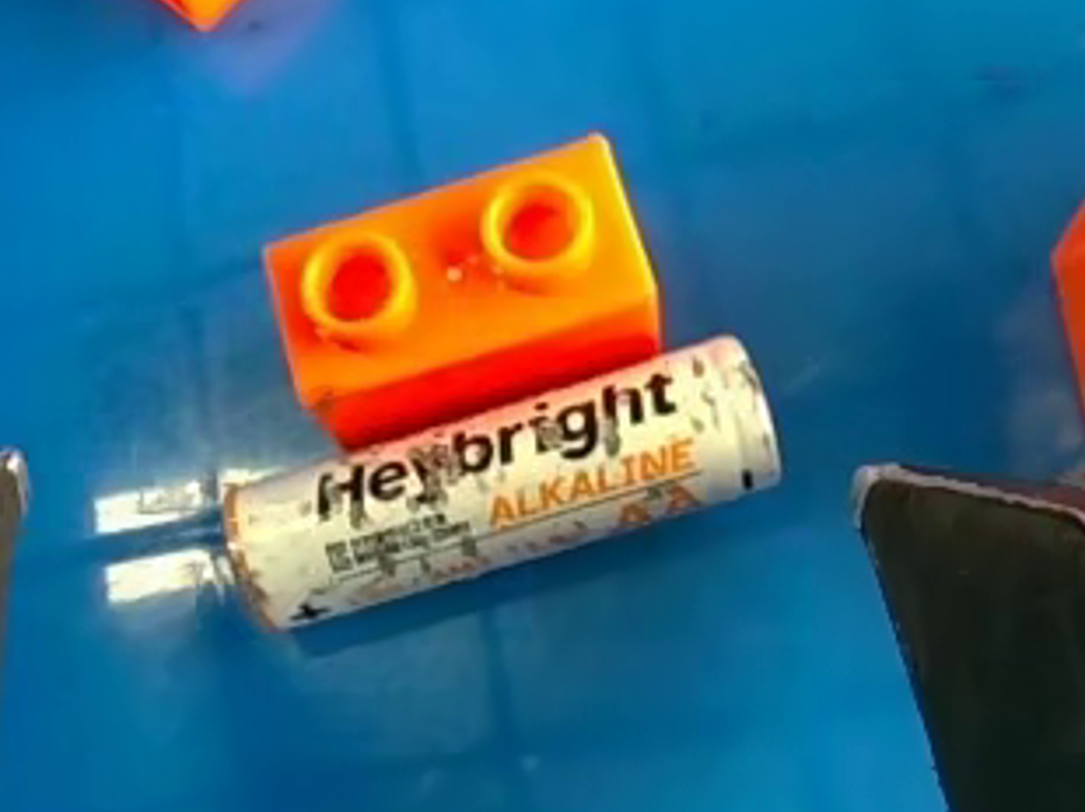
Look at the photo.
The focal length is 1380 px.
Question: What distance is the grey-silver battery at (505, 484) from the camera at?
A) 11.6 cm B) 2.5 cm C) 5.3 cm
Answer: A

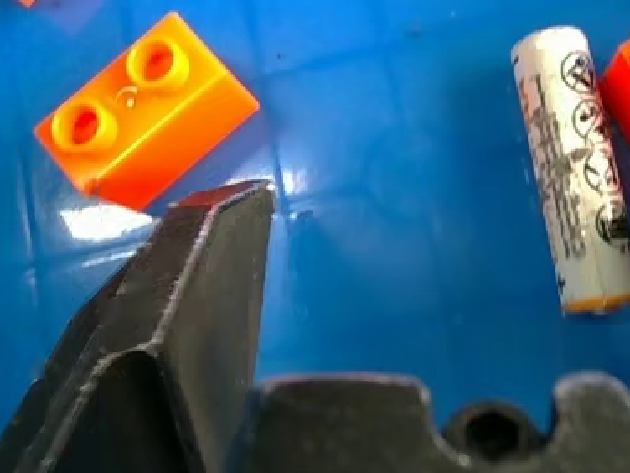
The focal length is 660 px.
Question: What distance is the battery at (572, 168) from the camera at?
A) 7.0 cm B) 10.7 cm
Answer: B

